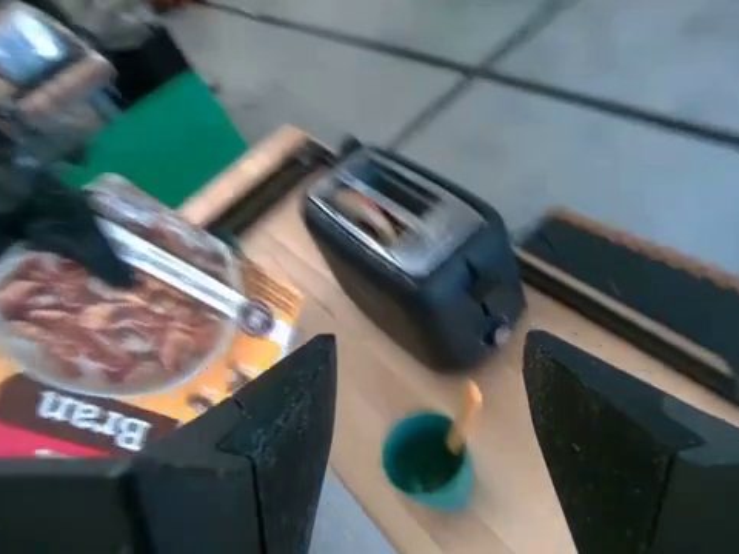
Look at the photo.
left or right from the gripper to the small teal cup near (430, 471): Right.
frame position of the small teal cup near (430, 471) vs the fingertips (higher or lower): Lower.
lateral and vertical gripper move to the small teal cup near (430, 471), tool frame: Right by 2 inches, down by 12 inches.
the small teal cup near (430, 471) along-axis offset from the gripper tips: 12 inches.
